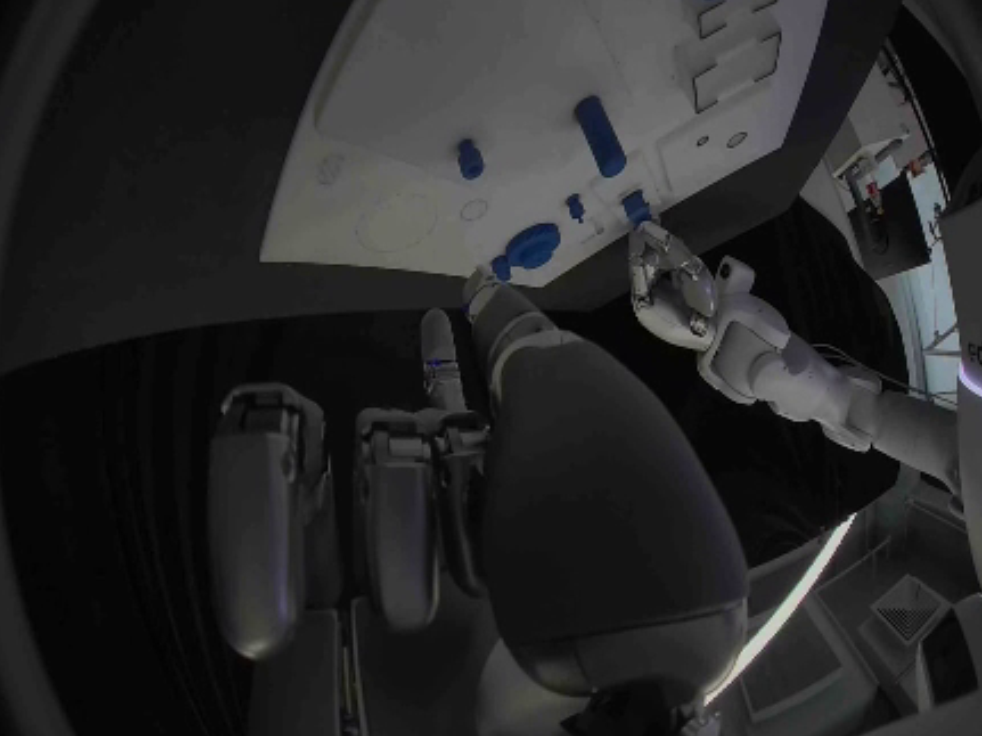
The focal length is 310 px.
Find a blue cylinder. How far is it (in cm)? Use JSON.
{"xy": [593, 117], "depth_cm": 14.2}
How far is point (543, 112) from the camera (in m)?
0.14
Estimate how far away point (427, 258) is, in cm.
27.2
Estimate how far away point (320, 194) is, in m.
0.15
